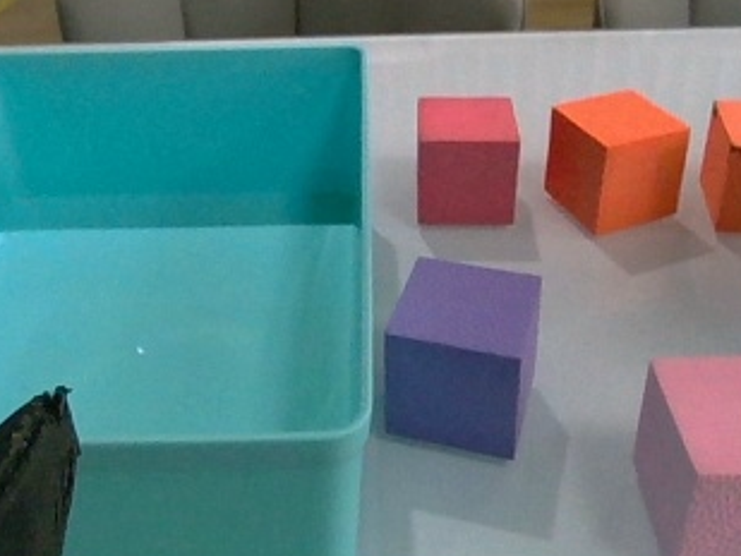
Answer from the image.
Query: Estimate the purple cube @ (459, 355)'s real width, not how big it looks in the image. I need it in cm.
Result: about 6.1cm
